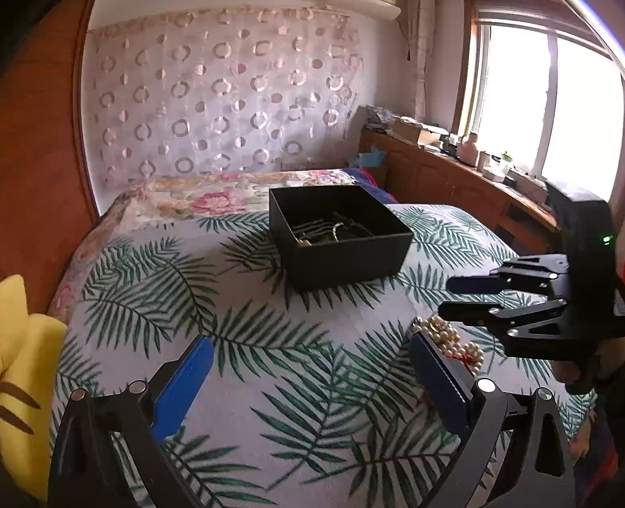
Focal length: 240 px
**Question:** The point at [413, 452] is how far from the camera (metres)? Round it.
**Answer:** Around 0.12 m

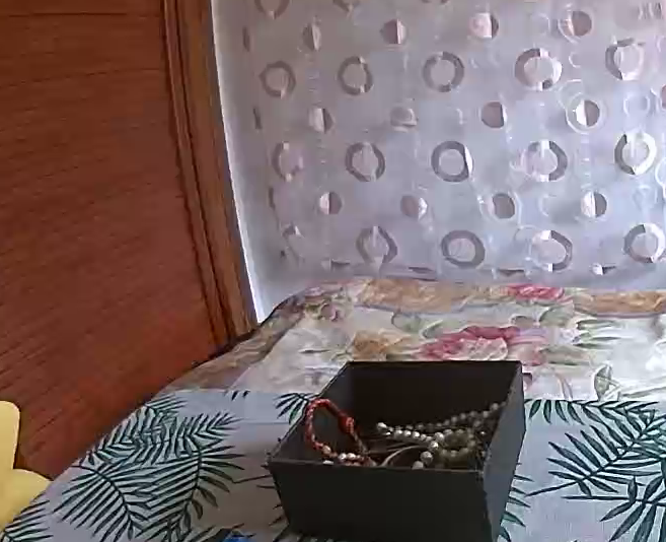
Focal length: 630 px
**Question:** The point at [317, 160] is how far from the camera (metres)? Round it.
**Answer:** Around 2.40 m

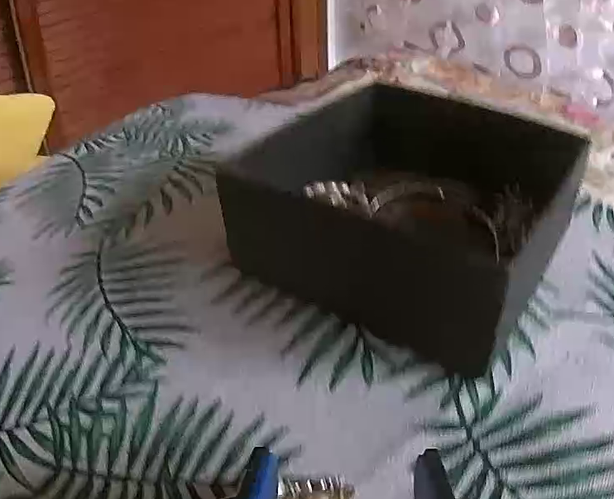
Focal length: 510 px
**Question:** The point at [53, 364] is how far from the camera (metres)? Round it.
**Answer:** Around 0.20 m

